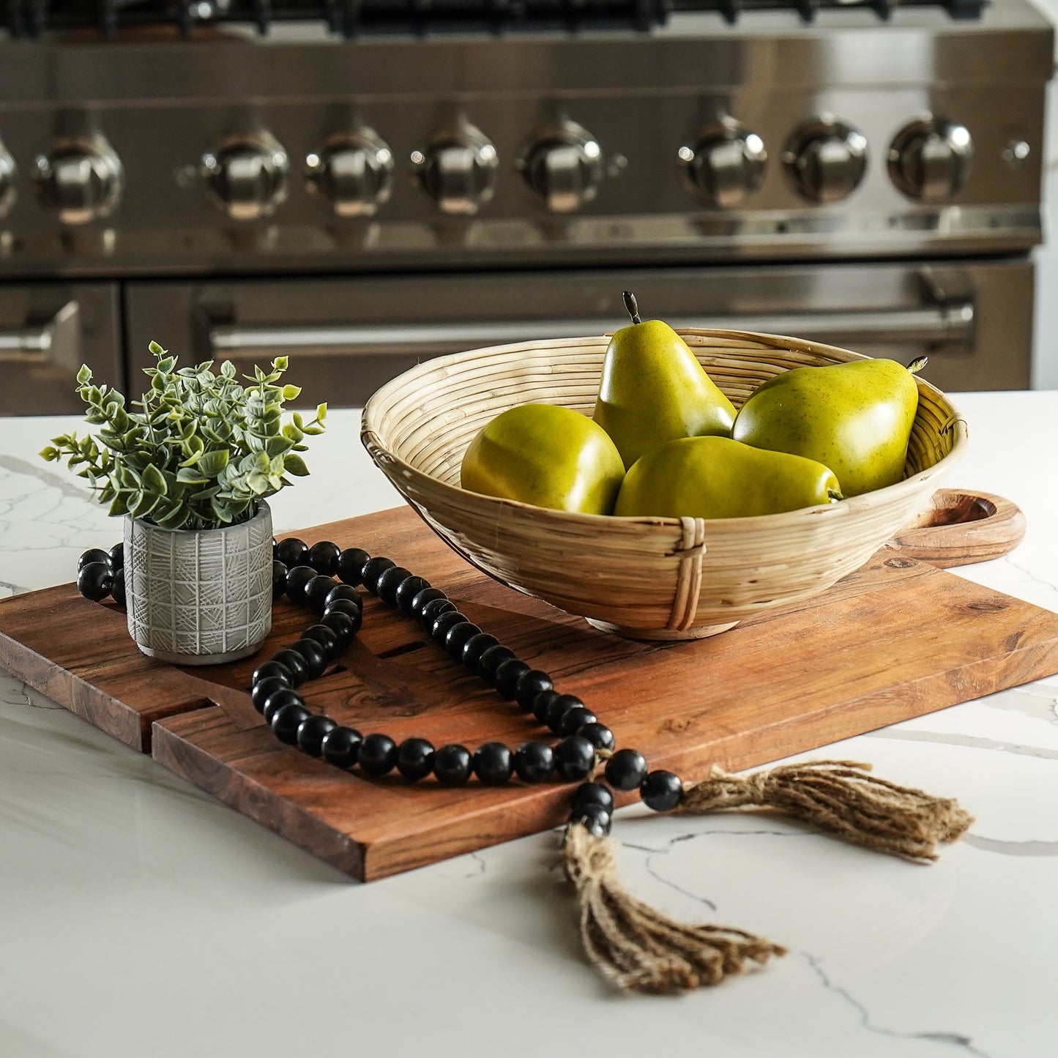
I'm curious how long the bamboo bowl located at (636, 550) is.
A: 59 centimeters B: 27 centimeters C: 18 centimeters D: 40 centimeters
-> B: 27 centimeters
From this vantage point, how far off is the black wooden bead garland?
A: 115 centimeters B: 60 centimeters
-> A: 115 centimeters
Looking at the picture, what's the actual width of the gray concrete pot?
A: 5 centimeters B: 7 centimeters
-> B: 7 centimeters
